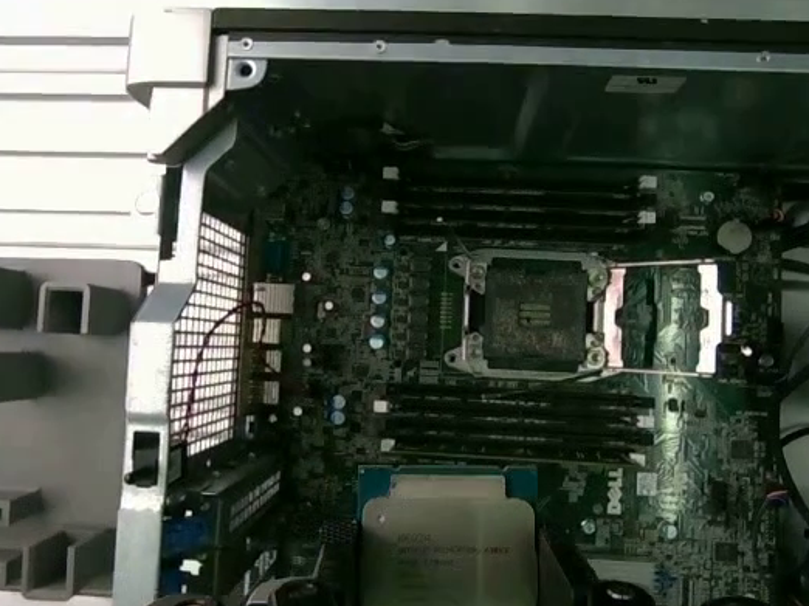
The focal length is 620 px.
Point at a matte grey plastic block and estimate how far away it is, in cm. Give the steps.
Location: (70, 309)
Edges: (82, 334), (85, 284)
Apparent size = sqrt((85 - 82)^2 + (334 - 284)^2) = 50 px
True size: about 2.9 cm
Distance = focal length * true size / apparent size = 620 * 2.9 / 50 = 36.0 cm
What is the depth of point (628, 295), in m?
0.359
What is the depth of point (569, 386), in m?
0.358
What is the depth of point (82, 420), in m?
0.388
